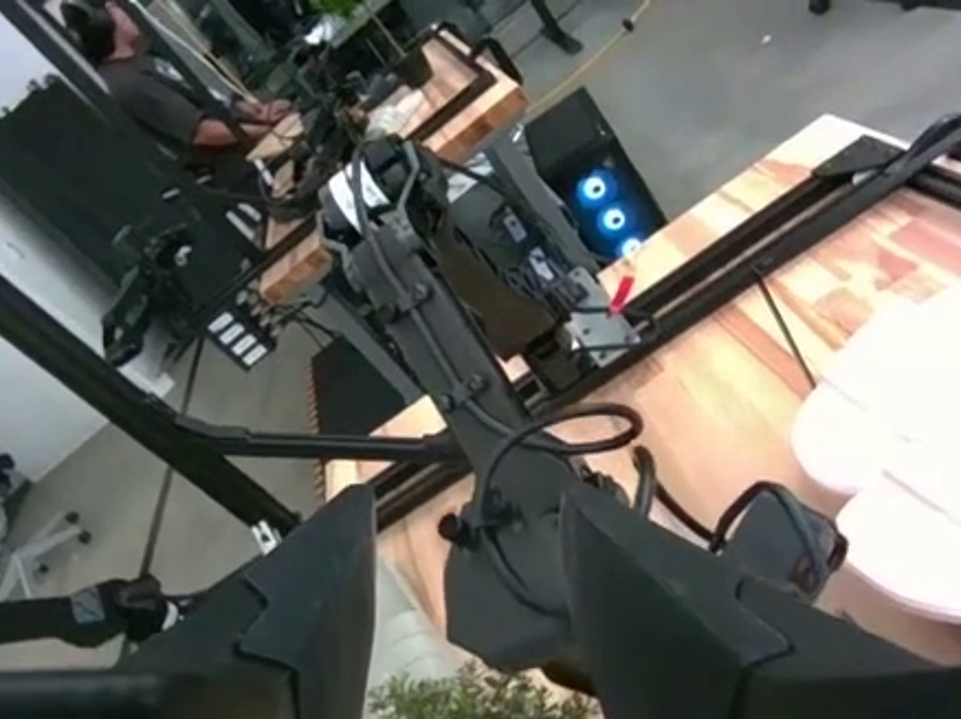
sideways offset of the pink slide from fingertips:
right by 29.8 cm
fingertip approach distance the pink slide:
27.7 cm
